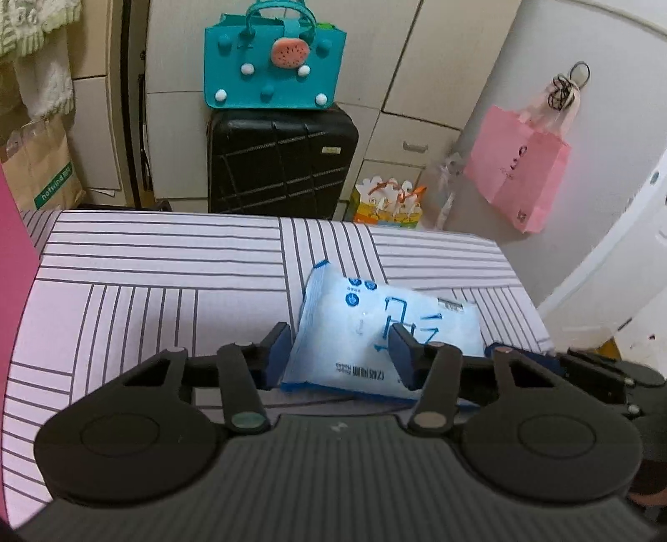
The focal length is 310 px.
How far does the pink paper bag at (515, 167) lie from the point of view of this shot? 72 centimetres
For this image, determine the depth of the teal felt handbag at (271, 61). 55 centimetres
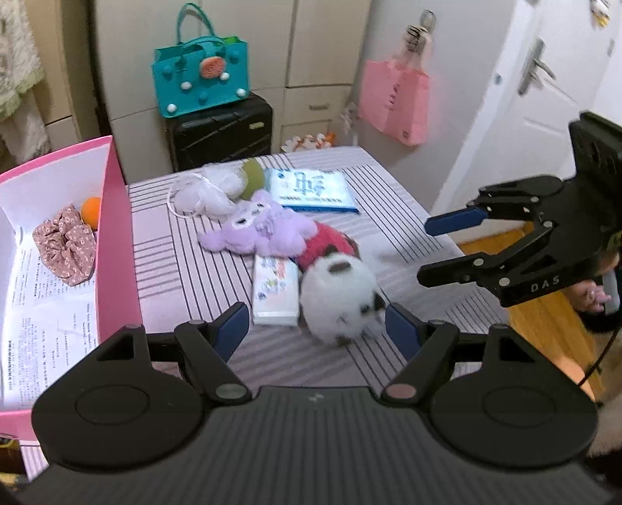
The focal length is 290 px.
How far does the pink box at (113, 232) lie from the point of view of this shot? 22 centimetres
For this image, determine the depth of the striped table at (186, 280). 28 centimetres
